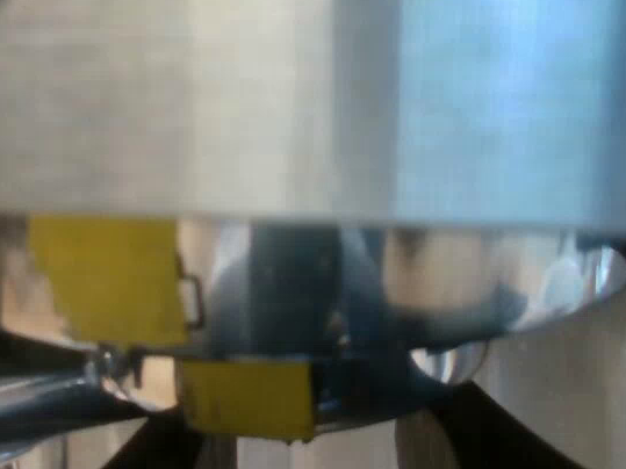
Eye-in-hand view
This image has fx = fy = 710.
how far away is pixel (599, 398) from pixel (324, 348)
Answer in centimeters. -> 12.7 cm
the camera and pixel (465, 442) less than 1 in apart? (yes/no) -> No
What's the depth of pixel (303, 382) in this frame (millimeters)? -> 72 mm
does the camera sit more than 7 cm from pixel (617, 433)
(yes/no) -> Yes
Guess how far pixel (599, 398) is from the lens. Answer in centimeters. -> 17.0 cm
